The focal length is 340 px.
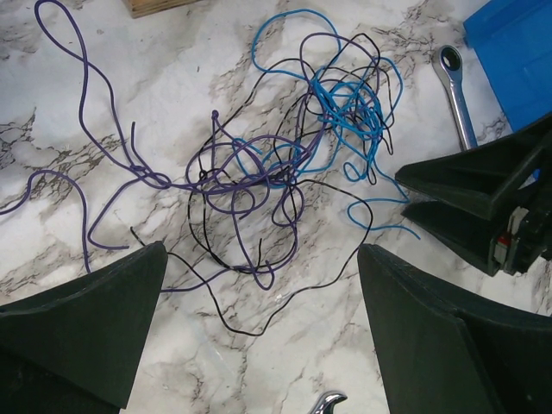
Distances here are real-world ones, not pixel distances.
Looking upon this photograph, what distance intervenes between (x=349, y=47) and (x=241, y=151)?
15.3 centimetres

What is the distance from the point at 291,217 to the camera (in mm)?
275

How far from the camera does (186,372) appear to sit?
0.232 metres

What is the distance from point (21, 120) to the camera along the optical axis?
0.217 metres

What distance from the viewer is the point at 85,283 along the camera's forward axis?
9.5 cm

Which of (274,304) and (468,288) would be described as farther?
(468,288)

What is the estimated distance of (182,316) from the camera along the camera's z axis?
23.6cm

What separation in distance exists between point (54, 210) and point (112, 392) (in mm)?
161

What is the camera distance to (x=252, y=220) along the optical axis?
10.34 inches

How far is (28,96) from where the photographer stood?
22.0 centimetres

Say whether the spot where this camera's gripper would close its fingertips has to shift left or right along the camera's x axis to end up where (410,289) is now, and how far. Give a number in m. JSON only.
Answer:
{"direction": "right", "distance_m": 0.044}

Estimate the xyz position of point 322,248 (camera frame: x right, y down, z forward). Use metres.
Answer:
(0.036, 0.031, 0.281)

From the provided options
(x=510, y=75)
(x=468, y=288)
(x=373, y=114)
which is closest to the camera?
(x=373, y=114)

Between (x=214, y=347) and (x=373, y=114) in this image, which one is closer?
(x=214, y=347)

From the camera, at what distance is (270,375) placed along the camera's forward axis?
252mm

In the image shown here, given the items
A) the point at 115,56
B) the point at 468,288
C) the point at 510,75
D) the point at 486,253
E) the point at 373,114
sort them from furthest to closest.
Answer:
the point at 510,75
the point at 468,288
the point at 373,114
the point at 486,253
the point at 115,56

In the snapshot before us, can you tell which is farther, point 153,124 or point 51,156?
point 153,124

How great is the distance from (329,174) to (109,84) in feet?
0.598

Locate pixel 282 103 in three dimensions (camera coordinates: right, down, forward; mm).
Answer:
(3, -90, 285)

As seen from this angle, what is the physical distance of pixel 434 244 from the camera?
12.70 inches

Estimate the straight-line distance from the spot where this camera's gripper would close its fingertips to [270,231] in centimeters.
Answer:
11.8

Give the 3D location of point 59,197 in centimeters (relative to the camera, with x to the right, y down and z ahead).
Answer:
(-14.3, -0.9, 21.9)

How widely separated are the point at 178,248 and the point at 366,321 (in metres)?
0.168

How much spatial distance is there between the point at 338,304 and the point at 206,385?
11.9 centimetres

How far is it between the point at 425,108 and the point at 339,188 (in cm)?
13.7

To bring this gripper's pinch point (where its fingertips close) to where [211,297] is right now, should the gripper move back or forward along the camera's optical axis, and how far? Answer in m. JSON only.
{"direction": "forward", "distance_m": 0.095}

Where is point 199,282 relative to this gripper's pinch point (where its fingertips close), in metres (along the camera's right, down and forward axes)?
(-0.050, 0.033, 0.094)
